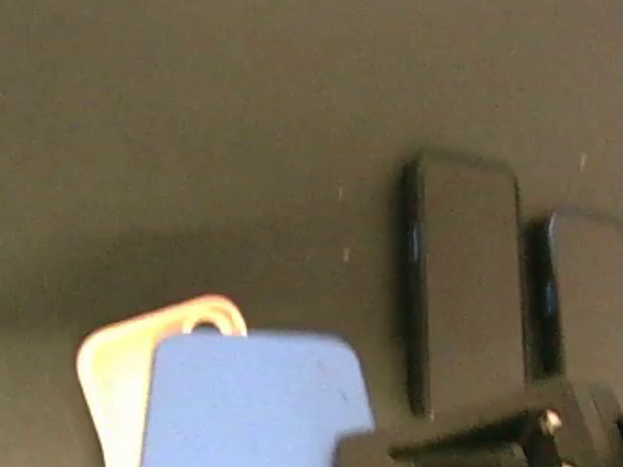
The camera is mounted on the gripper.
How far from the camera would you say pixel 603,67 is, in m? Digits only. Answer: 0.512
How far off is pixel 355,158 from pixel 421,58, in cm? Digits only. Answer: 8.3
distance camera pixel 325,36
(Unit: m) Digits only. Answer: 0.401
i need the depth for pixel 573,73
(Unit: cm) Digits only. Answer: 49.5
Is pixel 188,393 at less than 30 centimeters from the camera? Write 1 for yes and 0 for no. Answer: 1
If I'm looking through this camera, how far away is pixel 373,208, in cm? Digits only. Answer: 39.2
